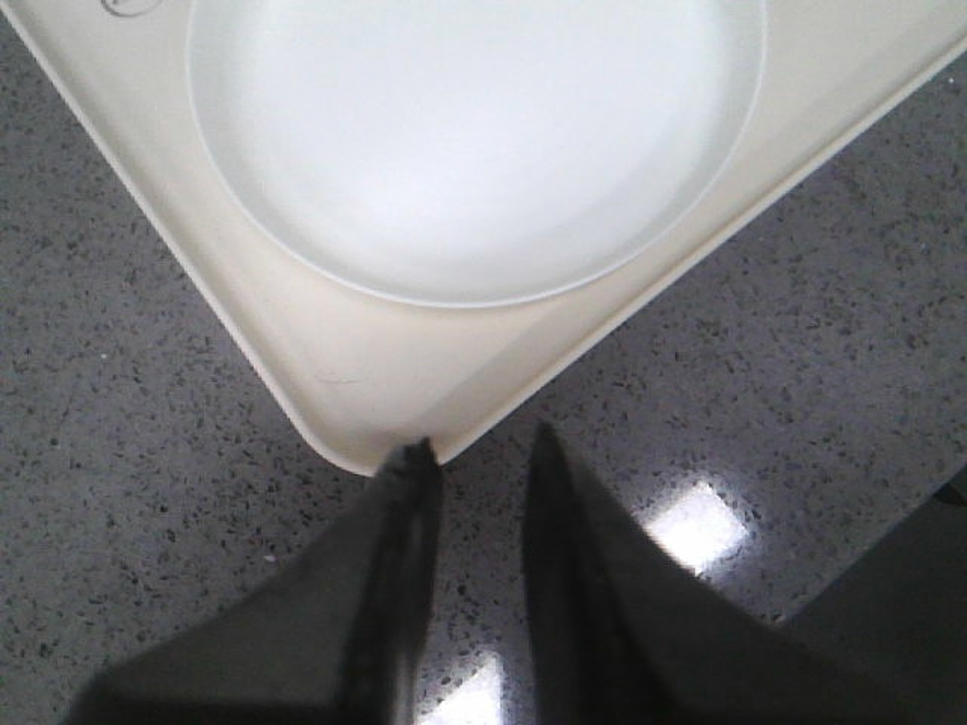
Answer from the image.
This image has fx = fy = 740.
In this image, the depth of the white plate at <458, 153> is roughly 251 millimeters.
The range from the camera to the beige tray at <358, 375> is 237 millimeters.
